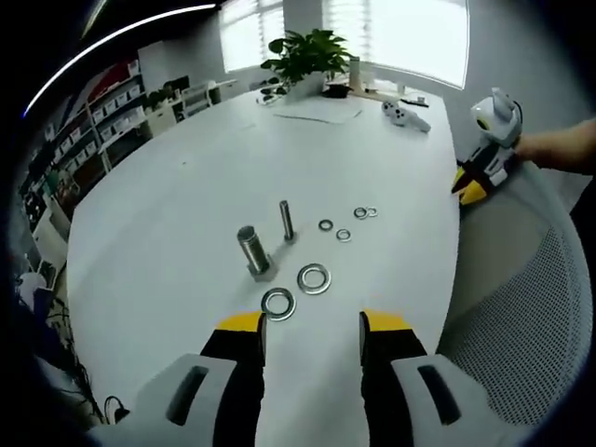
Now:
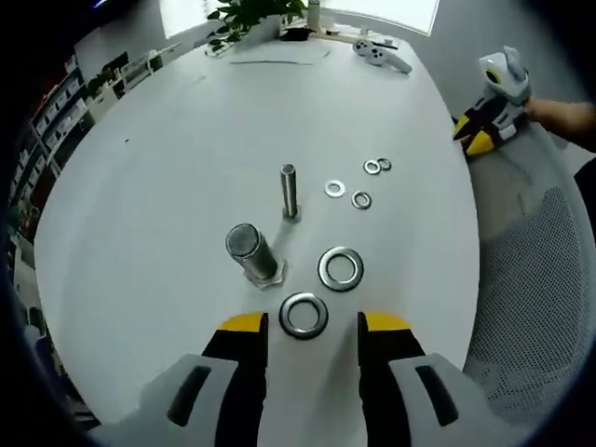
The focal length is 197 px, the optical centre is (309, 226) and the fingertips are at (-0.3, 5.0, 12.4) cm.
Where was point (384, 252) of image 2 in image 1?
[352, 274]
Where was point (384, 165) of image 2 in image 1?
[371, 213]
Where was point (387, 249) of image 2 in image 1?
[356, 272]
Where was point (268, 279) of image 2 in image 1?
[262, 275]
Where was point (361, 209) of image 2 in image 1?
[343, 242]
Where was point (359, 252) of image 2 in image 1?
[331, 271]
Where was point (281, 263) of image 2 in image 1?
[273, 267]
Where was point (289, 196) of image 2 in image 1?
[286, 222]
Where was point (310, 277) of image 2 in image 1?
[290, 280]
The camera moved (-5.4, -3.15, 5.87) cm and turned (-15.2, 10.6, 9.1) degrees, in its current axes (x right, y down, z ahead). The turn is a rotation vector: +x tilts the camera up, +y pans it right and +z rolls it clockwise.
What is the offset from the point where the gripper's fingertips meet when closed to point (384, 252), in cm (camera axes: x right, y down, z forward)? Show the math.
In image 1: (352, 274)
Lens distortion: small
Without the rotation = (352, 274) rotated by (15.2, -10.6, -9.1) degrees = (317, 216)
Parallax in x = 317 - 384 = -67 px
Pixels from centre = 317 - 309 = 8 px
Depth = (focal length * move right - pixels from centre * move ahead) / parallax = (197 * (-5.4) - 8 * 5.87) / (-67) = (-1063.8 - 46.96) / (-67) = -1110.76 / (-67) = 16.6 cm
Right of the camera: about 6.7 cm
Down from the camera: about 2.3 cm
Offset = (right, down, depth) - fingertips = (6.7, 2.3, 16.6) - (-0.3, 5.0, 12.4) = (7.0, -2.7, 4.2) cm
Between the fingers? no
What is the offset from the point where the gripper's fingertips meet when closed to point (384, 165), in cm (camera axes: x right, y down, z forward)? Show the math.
In image 1: (371, 213)
Lens distortion: small
Without the rotation = (371, 213) rotated by (15.2, -10.6, -9.1) degrees = (328, 153)
Parallax in x = 328 - 384 = -56 px
Pixels from centre = 328 - 309 = 19 px
Depth = (focal length * move right - pixels from centre * move ahead) / parallax = (197 * (-5.4) - 19 * 5.87) / (-56) = (-1063.8 - 111.53) / (-56) = -1175.33 / (-56) = 21.0 cm
Right of the camera: about 8.7 cm
Down from the camera: about -7.1 cm
Offset = (right, down, depth) - fingertips = (8.7, -7.1, 21.0) - (-0.3, 5.0, 12.4) = (9.0, -12.1, 8.6) cm
Between the fingers? no
